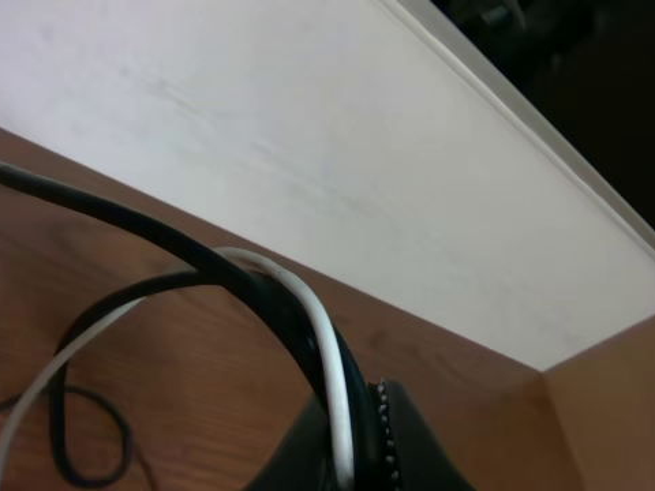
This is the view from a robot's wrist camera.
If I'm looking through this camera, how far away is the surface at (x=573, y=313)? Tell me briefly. The z-distance from the camera to the surface at (x=573, y=313) is 83.4 centimetres.
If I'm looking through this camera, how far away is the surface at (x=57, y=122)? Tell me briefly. The z-distance from the camera to the surface at (x=57, y=122) is 49.4 centimetres.
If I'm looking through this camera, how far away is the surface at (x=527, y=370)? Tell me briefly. The z-distance from the camera to the surface at (x=527, y=370) is 96.8 centimetres.
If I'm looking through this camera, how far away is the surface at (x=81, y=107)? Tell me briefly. The z-distance from the camera to the surface at (x=81, y=107) is 48.3 centimetres.
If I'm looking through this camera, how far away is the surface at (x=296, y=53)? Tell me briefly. The z-distance from the camera to the surface at (x=296, y=53) is 45.2 centimetres.
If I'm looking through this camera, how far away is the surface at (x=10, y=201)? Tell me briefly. The z-distance from the camera to the surface at (x=10, y=201) is 45.7 centimetres.
